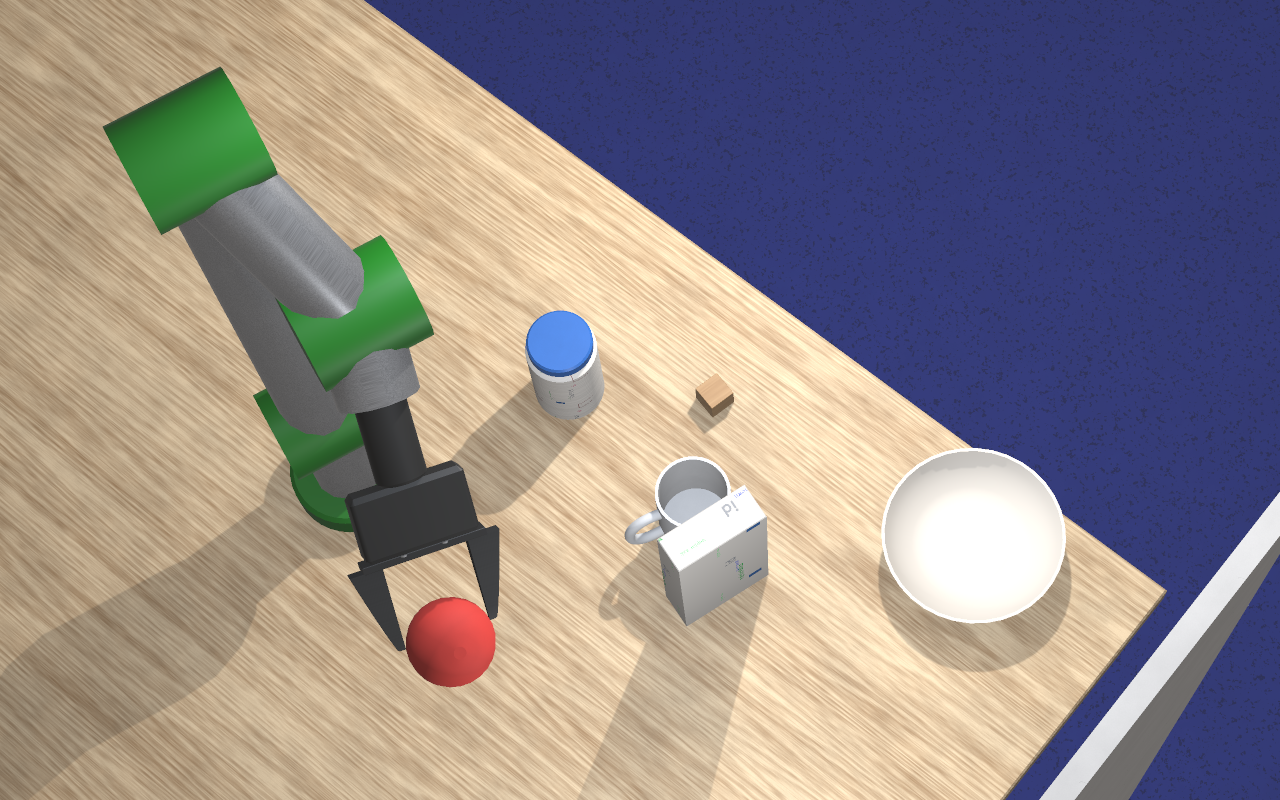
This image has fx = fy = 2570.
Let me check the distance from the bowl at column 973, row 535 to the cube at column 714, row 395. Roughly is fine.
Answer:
Close to 0.3 metres.
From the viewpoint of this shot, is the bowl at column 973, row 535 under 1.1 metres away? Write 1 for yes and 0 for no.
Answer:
0
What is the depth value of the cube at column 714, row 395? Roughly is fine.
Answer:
Maybe 2.5 metres.
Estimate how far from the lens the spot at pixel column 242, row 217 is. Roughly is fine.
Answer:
Somewhere near 1.8 metres.
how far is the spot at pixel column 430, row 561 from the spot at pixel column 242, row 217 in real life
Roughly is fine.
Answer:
About 0.7 metres, straight-line.
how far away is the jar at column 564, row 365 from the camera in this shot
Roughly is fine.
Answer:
2.4 metres, roughly.
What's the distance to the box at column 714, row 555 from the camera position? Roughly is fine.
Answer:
The depth is 2.3 metres.
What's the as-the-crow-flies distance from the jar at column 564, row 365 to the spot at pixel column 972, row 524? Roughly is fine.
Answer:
approx 0.4 metres
